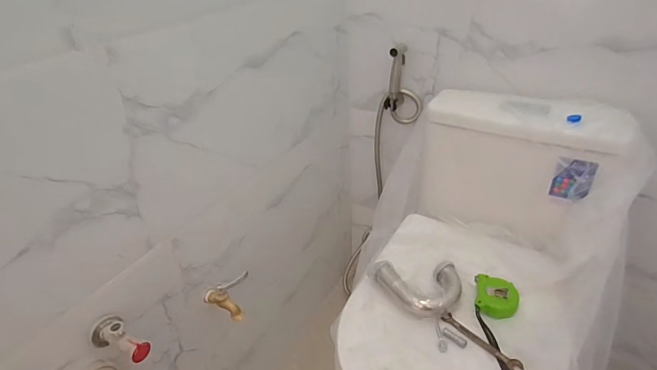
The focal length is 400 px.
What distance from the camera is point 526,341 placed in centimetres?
59.4

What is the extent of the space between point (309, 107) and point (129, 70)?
0.423 m

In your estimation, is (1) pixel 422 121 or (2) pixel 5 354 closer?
(2) pixel 5 354

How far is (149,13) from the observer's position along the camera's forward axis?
52.1 cm

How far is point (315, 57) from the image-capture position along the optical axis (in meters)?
0.857

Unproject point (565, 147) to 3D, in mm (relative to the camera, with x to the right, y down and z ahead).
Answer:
(399, -63, 677)

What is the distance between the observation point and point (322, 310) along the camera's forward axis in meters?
1.132

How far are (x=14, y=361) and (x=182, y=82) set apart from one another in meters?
0.411

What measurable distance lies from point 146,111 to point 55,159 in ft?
0.425

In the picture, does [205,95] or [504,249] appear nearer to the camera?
[205,95]

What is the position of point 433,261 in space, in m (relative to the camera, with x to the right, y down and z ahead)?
(0.197, 0.143, 0.751)

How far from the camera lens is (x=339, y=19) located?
2.969ft

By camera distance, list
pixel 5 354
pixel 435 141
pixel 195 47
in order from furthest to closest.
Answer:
pixel 435 141
pixel 195 47
pixel 5 354

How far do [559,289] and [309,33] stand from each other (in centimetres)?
64.7

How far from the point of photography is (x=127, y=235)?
0.570m

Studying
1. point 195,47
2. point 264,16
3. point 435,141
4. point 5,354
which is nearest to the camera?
point 5,354

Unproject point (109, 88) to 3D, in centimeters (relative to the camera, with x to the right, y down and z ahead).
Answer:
(-27.4, -12.1, 50.3)

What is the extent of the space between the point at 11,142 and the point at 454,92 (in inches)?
28.18

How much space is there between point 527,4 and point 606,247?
1.487ft

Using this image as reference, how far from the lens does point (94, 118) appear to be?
496 millimetres

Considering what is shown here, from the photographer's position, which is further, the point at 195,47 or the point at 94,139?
the point at 195,47

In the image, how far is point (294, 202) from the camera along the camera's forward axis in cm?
94.0

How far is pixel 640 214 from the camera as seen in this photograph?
2.666 ft
